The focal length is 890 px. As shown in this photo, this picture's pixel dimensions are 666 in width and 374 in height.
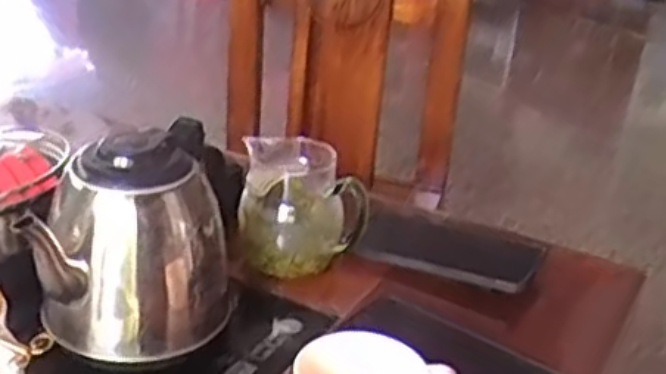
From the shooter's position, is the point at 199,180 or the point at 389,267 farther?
the point at 389,267

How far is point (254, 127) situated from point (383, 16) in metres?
0.325

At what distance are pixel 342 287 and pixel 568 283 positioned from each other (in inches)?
8.25

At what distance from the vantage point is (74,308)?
23.15 inches

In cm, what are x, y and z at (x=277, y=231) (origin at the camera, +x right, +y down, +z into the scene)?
(-4.5, 3.7, 73.0)

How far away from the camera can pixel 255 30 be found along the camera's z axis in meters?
1.586

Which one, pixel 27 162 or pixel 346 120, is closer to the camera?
pixel 27 162

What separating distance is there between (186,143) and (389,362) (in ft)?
0.697

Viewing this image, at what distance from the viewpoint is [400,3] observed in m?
1.523

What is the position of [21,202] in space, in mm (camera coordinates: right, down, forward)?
(-237, 12, 672)

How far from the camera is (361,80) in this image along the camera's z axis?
1.503 meters

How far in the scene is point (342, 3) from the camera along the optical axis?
1.547 m

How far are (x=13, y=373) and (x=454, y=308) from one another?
1.185 feet

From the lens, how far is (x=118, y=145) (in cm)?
59.2

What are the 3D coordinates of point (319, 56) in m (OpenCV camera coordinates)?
(-0.025, -0.226, 1.556)

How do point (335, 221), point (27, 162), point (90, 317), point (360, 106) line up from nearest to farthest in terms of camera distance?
1. point (90, 317)
2. point (27, 162)
3. point (335, 221)
4. point (360, 106)

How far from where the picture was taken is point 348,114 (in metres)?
1.545

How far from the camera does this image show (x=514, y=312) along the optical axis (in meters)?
0.757

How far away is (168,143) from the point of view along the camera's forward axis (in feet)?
2.011

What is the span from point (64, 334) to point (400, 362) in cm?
23.1

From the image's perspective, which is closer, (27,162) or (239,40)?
(27,162)

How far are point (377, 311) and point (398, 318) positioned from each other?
0.057ft

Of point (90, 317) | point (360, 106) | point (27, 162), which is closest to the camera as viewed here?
point (90, 317)
